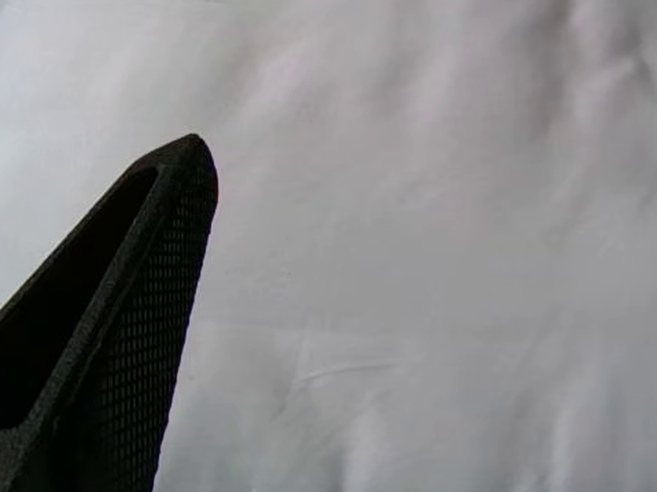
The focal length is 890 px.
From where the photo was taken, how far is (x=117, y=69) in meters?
0.35

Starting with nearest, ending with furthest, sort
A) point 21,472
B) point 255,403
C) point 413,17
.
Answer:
point 21,472, point 255,403, point 413,17

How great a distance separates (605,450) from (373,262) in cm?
9.6

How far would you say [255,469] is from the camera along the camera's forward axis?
0.27 meters

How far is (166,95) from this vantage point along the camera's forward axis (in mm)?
342

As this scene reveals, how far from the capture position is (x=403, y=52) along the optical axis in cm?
35.7

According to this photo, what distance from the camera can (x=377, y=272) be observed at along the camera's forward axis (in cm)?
30.1

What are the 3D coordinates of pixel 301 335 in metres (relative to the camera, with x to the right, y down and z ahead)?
(-0.008, 0.028, 0.288)

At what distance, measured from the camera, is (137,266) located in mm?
105

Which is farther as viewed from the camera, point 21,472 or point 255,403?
point 255,403

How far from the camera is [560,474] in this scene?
0.862ft

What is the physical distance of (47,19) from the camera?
36.3 centimetres

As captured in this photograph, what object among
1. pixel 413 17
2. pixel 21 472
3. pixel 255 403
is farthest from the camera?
pixel 413 17

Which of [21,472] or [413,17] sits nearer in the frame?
[21,472]

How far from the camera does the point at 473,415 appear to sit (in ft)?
0.90

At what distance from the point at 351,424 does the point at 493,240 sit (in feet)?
0.27

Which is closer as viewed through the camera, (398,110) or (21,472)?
(21,472)

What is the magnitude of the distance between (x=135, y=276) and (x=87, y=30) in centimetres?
28.0

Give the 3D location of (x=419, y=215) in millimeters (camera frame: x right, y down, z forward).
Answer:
(31, -11, 313)

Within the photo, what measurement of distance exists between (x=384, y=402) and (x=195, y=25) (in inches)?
6.86

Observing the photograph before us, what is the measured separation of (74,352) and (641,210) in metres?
0.26

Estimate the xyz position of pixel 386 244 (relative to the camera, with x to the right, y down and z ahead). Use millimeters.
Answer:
(19, -1, 307)

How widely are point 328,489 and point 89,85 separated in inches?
6.94
